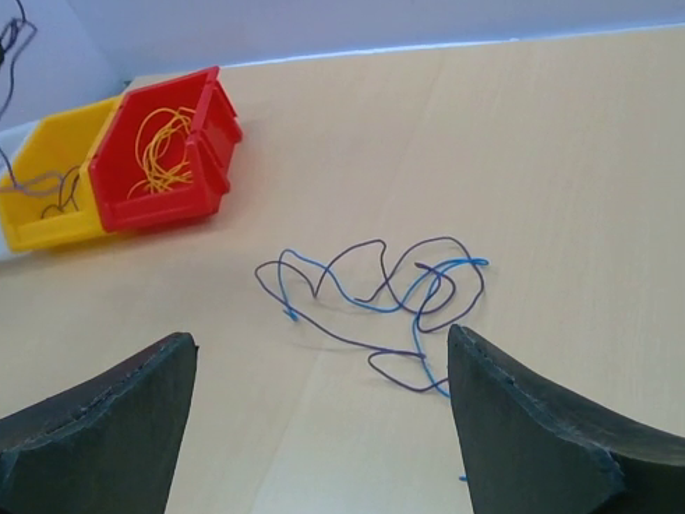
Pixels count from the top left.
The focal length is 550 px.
The red plastic bin at (115, 169) width? about 0.176 metres
Which is at less depth: the red plastic bin at (115, 169) or the yellow bin at (62, 145)? the red plastic bin
